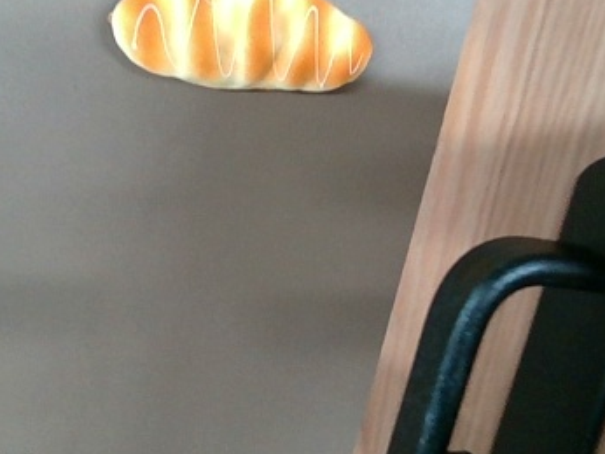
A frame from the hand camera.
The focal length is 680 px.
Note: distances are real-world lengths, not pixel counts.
> How far is the spot at pixel [591, 287] away from the spot at pixel [565, 61]?
roughly 6.4cm
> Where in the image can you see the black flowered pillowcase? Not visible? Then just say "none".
none
> Which one is closer to the lens, the spot at pixel [37, 16] or the spot at pixel [597, 205], in this image?
The spot at pixel [597, 205] is in front.
